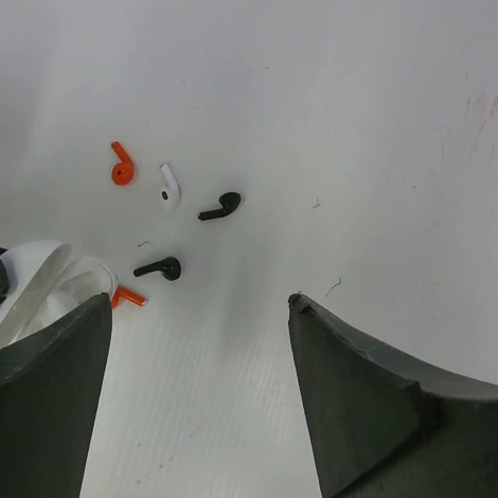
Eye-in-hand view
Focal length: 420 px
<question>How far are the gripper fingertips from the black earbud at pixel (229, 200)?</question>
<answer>0.147 m</answer>
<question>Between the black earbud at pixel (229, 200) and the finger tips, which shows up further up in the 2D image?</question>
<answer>the black earbud at pixel (229, 200)</answer>
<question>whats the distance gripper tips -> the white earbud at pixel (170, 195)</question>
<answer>0.152 m</answer>
